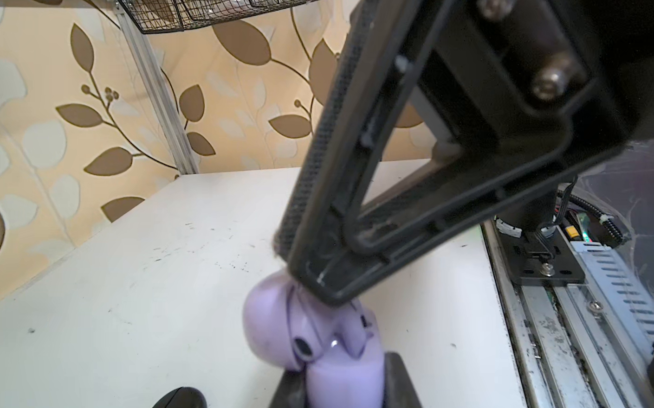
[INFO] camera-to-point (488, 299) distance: 32 cm
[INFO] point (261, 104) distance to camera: 77 cm
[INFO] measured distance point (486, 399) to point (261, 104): 71 cm
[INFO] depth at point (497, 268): 35 cm
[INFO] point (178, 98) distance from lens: 82 cm
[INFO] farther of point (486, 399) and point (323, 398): point (486, 399)
